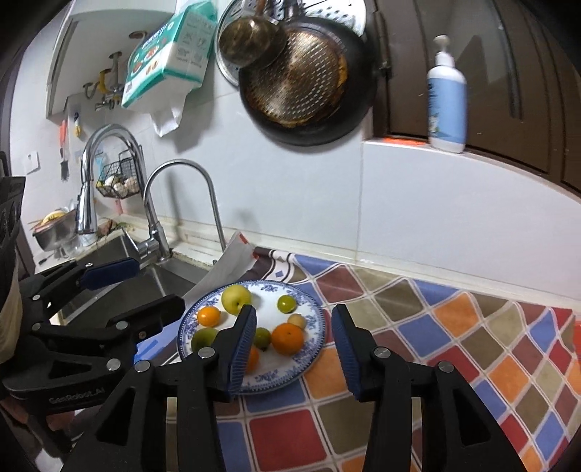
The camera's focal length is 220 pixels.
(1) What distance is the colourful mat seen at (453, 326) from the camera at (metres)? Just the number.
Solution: 0.27
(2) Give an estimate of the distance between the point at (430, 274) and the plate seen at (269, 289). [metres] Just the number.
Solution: 0.28
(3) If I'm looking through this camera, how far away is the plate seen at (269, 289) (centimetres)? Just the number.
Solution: 38
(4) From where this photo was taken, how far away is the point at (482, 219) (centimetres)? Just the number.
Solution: 24
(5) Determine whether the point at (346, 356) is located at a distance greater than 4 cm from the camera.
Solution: Yep
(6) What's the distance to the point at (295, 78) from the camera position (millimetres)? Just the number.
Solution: 239
